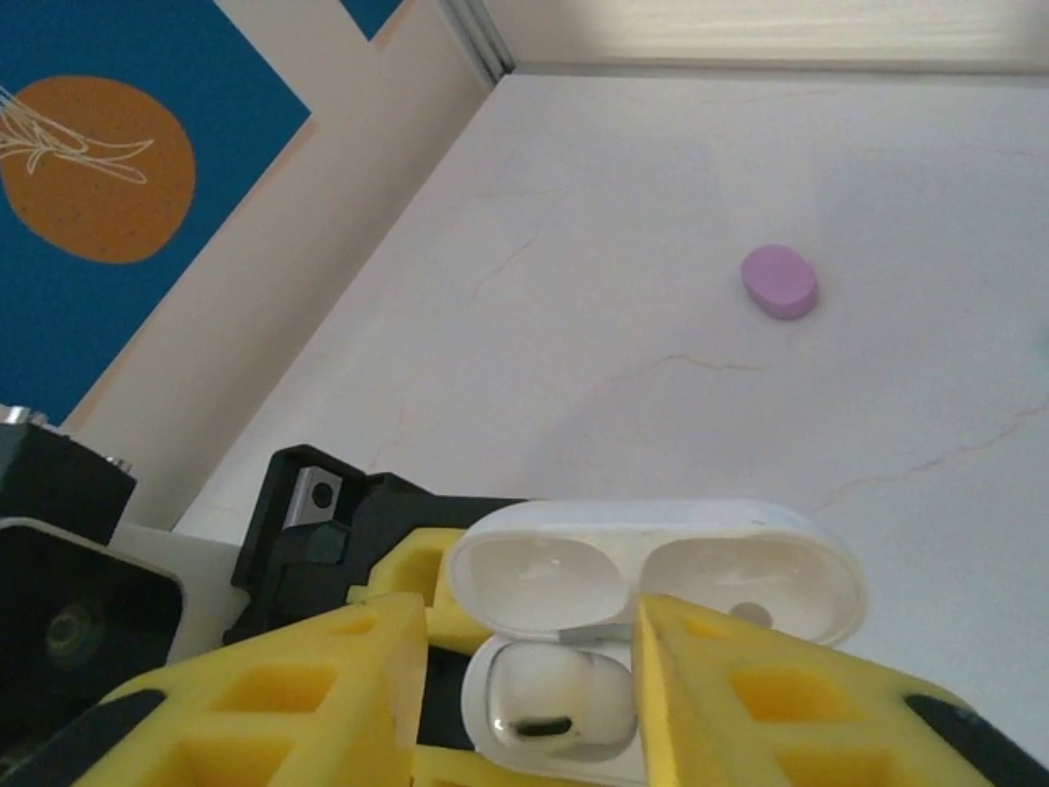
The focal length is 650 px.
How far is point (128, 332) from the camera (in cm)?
64.0
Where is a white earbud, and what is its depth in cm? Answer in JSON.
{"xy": [549, 704], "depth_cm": 9.1}
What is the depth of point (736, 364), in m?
0.470
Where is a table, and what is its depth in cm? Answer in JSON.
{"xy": [918, 164], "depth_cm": 48.0}
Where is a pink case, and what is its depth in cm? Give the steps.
Position in the image: (779, 279)
Endpoints: (751, 252), (810, 311)
Apparent size = √((810 - 751)² + (311 - 252)²) = 83 px
Physical size ≈ 6.2 cm
Depth = focal length × physical size / apparent size = 650 × 6.2 / 83 = 48.6 cm
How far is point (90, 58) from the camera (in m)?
0.547
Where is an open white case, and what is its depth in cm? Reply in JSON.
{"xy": [689, 574], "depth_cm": 9.0}
